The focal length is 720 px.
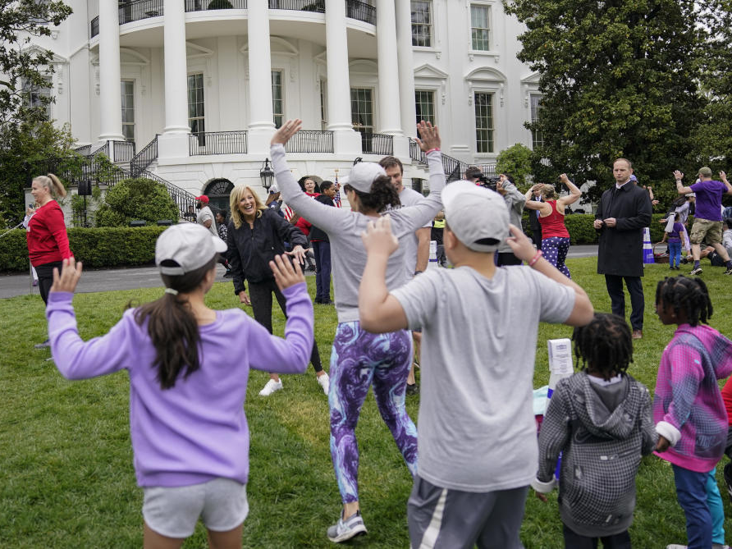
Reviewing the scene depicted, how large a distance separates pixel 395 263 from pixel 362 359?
561mm

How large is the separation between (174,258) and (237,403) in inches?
21.7

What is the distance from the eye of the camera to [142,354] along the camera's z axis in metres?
2.45

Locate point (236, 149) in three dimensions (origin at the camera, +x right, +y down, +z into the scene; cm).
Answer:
(-463, -447, 2591)

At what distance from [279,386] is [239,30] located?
23.4 meters

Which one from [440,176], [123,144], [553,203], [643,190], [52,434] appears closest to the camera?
[440,176]

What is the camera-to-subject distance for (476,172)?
7.54 meters

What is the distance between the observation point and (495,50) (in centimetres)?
3423

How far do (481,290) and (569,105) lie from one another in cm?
2816

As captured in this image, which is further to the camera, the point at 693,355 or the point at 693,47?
the point at 693,47

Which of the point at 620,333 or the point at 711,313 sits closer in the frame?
the point at 620,333

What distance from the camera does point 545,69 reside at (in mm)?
28608

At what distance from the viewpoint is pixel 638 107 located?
26.2 meters

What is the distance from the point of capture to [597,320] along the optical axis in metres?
3.03

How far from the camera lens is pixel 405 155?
27.8 m

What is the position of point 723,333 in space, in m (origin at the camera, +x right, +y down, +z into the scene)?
(4.20, 0.69, 8.42)

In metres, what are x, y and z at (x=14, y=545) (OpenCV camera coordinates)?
(-1.89, 1.46, 3.91)

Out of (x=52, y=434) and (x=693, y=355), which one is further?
(x=52, y=434)

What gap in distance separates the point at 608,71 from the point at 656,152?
3559mm

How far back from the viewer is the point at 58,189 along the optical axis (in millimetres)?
7851

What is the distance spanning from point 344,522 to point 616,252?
17.9 feet

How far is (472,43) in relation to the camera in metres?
33.8

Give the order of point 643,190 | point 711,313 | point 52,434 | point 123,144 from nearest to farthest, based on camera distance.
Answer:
point 711,313 < point 52,434 < point 643,190 < point 123,144
